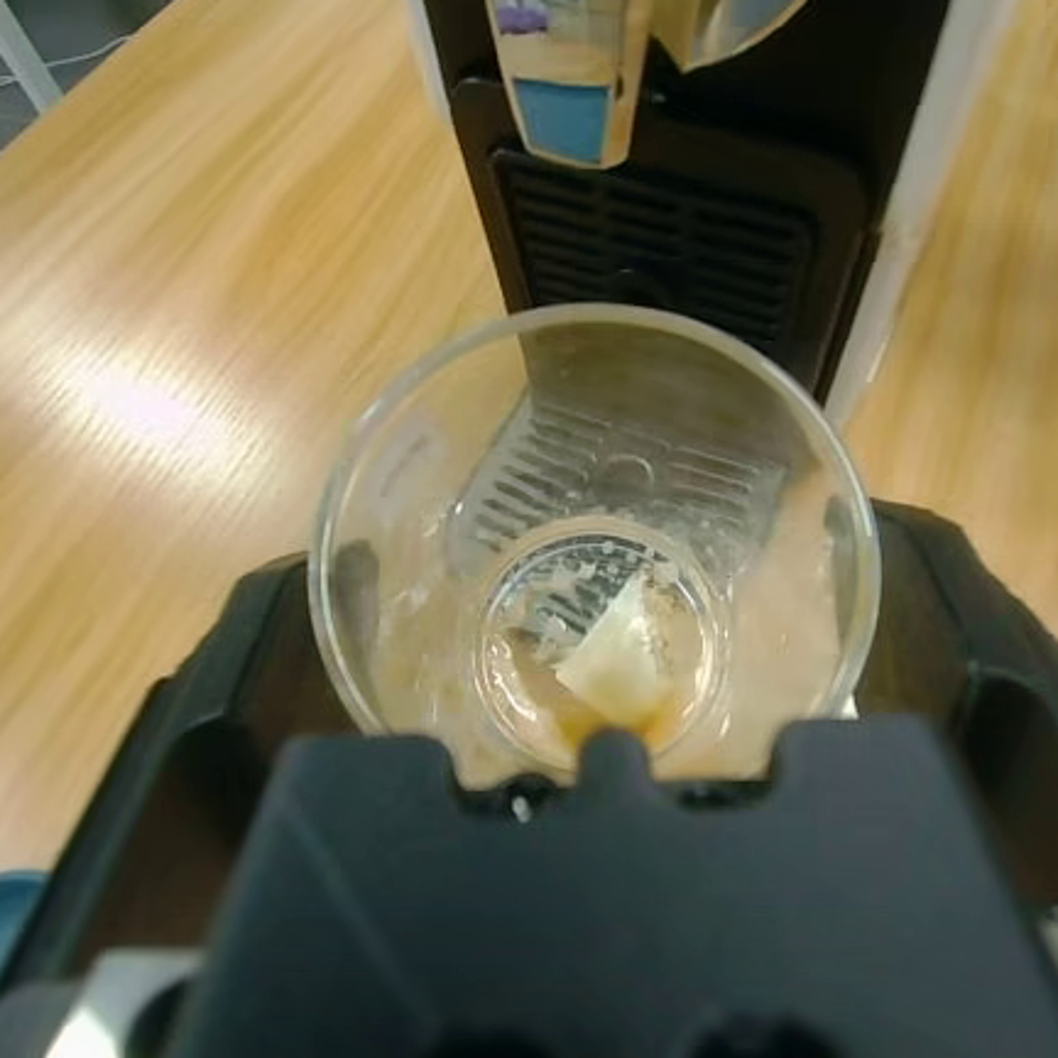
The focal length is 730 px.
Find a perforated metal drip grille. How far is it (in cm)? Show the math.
Position in the image: (601, 236)
Edge pixels: (516, 222), (803, 287)
Apparent size = √((803 − 516)² + (287 − 222)²) = 294 px
Actual size ≈ 6.5 cm
Distance = focal length × actual size / apparent size = 730 × 6.5 / 294 = 16.1 cm
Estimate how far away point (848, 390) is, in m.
0.20
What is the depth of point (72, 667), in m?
0.23
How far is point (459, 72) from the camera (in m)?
0.14
